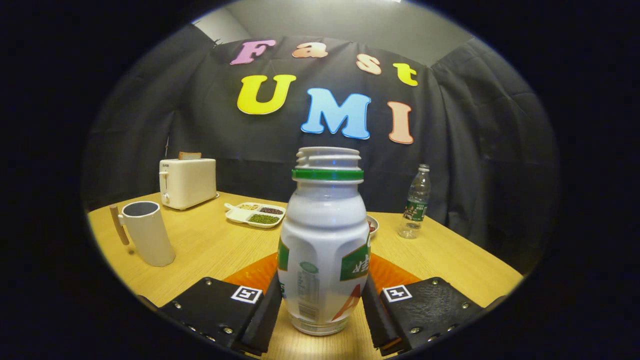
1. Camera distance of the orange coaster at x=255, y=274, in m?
0.091 meters.
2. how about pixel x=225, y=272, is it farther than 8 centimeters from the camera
Yes.
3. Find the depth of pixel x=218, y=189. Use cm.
73.4 centimeters.
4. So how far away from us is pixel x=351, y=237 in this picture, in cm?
8.0 centimeters.
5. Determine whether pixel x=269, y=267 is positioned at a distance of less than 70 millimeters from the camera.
No.
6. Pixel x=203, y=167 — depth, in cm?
43.7 centimeters.
